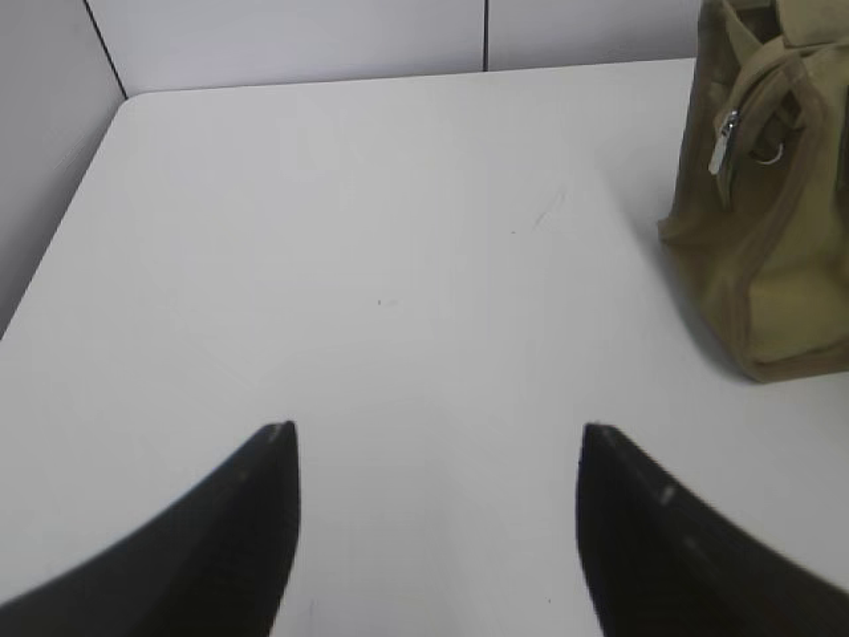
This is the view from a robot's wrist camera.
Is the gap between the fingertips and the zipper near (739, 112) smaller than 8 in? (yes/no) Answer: no
